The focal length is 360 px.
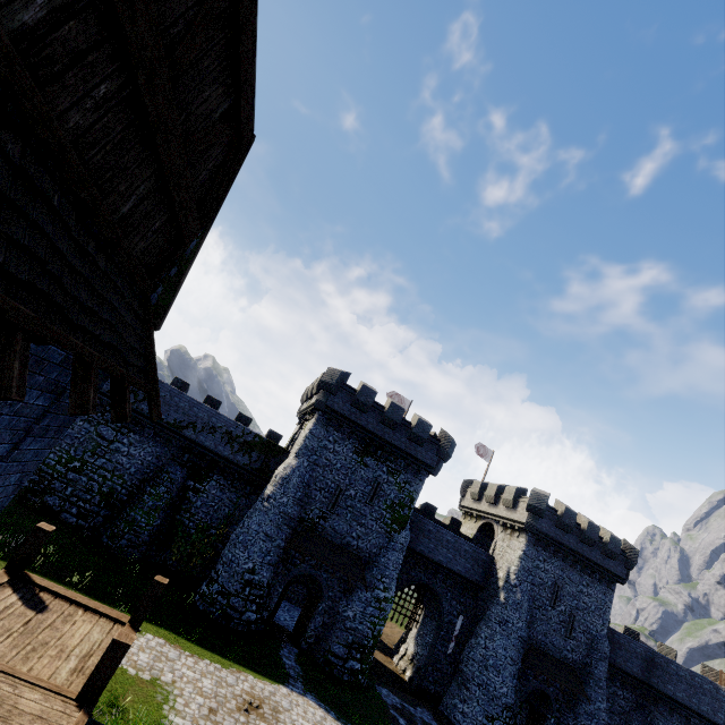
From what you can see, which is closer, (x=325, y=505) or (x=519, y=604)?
(x=325, y=505)

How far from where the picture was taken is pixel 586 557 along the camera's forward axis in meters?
30.1

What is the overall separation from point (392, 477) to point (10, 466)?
24.4m

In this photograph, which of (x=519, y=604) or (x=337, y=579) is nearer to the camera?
(x=337, y=579)

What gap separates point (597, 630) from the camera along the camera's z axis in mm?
29531

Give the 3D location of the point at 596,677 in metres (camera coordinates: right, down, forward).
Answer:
(18.08, 24.38, 28.02)

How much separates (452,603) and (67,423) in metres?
32.9

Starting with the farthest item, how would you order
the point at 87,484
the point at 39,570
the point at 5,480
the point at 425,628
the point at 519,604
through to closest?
the point at 425,628
the point at 519,604
the point at 87,484
the point at 39,570
the point at 5,480

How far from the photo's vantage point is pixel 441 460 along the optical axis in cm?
2792

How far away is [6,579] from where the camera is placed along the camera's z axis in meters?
8.00

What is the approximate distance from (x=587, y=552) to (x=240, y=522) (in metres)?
28.1

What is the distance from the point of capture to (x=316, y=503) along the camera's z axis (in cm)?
2512

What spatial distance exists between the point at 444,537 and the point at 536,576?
7.56m

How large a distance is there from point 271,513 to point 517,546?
20396 millimetres

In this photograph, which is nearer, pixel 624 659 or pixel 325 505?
pixel 325 505

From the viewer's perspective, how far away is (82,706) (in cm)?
597

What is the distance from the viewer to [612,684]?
30.7 m

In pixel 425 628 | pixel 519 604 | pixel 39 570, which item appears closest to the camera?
pixel 39 570

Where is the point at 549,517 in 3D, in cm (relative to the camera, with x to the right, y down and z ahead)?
(1547, 1276, 2991)

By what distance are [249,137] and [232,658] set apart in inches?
880

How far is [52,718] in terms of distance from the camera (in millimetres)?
5516

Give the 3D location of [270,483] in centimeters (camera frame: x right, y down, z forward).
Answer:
(-631, 825, 2478)

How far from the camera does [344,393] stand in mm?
26922
